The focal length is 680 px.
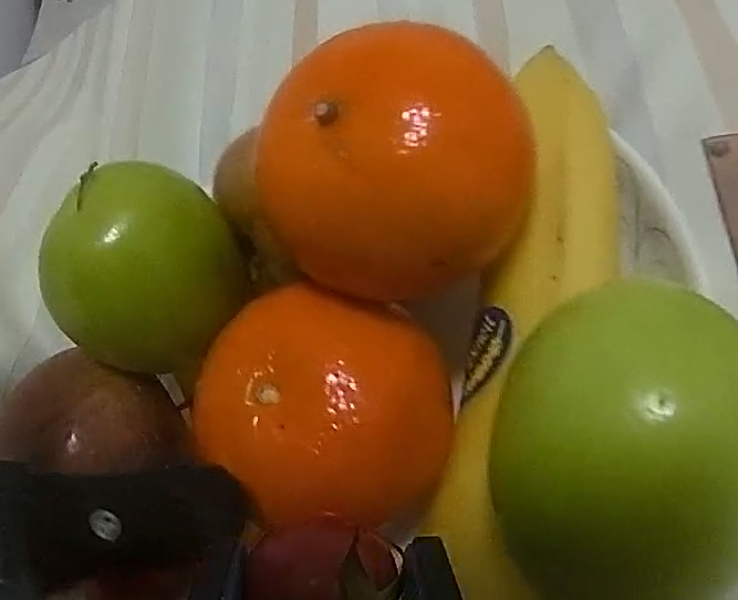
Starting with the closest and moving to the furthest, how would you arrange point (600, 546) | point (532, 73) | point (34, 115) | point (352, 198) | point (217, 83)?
1. point (600, 546)
2. point (352, 198)
3. point (532, 73)
4. point (217, 83)
5. point (34, 115)

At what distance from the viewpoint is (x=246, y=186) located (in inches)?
7.18

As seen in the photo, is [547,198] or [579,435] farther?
[547,198]

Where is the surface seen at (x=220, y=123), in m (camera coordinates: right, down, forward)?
(-0.062, -0.076, 0.280)

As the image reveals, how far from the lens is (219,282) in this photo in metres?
0.170

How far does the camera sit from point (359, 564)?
0.340 feet

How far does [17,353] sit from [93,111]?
13.5 cm

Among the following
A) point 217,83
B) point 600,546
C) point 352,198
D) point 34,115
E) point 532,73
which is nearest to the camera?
point 600,546

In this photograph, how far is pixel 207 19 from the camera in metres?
0.304

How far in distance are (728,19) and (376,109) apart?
151 millimetres

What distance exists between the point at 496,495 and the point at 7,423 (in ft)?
0.471

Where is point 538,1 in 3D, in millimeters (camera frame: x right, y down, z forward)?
(68, -119, 248)

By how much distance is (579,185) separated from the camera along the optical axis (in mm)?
154

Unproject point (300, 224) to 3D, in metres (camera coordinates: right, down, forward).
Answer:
(-0.014, -0.016, 0.141)

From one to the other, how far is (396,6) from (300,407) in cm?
20.1

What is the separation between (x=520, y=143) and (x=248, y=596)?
0.100m

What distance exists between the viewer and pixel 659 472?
0.314ft

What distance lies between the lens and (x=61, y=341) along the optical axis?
250 mm

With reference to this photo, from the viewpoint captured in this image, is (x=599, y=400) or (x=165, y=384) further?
(x=165, y=384)

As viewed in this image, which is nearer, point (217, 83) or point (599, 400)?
point (599, 400)

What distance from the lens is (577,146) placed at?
6.24 inches

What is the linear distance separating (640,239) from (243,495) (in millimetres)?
116

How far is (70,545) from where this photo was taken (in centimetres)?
9.1
